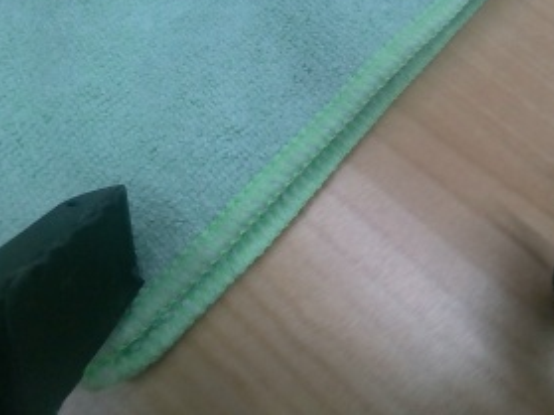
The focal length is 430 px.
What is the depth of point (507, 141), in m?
0.111
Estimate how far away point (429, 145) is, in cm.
11.1
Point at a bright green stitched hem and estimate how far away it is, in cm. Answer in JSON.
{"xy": [175, 298], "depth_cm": 9.3}
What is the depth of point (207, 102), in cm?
11.2
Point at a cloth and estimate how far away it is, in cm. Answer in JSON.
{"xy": [177, 68], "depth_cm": 11.6}
